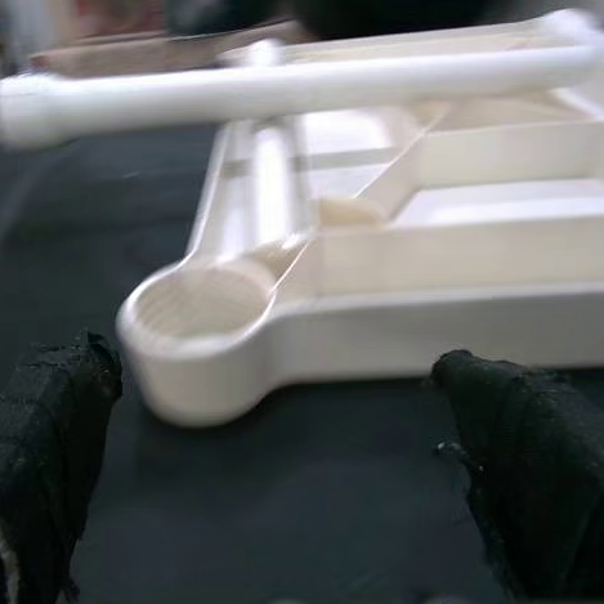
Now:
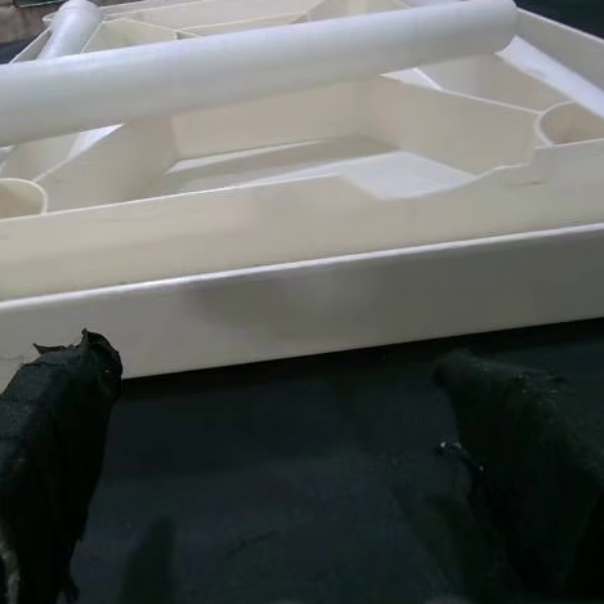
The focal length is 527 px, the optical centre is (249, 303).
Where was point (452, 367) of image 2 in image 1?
on the gripper
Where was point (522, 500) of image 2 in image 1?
on the gripper
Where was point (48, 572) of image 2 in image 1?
on the gripper
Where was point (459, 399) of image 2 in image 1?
on the gripper
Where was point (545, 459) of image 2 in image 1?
on the gripper
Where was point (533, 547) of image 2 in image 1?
on the gripper
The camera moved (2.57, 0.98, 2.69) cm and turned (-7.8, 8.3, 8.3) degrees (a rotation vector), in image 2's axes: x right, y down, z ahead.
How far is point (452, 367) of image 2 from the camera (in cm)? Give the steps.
In image 1: it moves with the camera, so can't triangulate
Estimated depth ≈ 10.3 cm
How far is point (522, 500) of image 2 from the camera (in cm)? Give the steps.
In image 1: it moves with the camera, so can't triangulate
Estimated depth ≈ 7.7 cm
